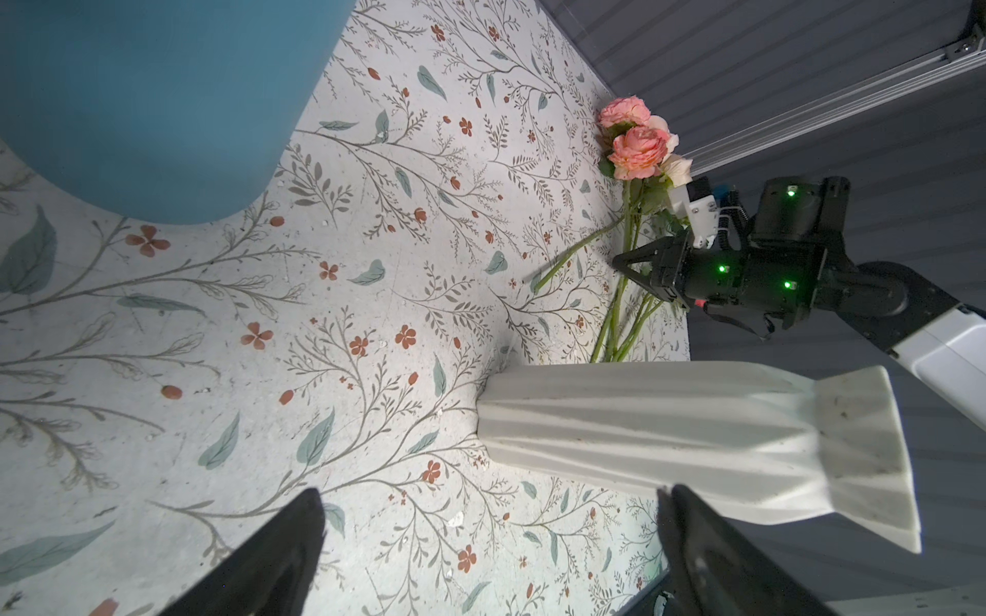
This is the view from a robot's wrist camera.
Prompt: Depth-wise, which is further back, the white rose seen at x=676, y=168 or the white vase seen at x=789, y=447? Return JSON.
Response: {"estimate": "white rose"}

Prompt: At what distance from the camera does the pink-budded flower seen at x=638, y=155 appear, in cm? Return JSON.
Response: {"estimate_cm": 50.5}

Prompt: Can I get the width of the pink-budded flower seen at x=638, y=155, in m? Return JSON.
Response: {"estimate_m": 0.075}

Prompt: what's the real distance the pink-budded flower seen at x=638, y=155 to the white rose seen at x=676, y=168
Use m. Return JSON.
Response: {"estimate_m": 0.162}

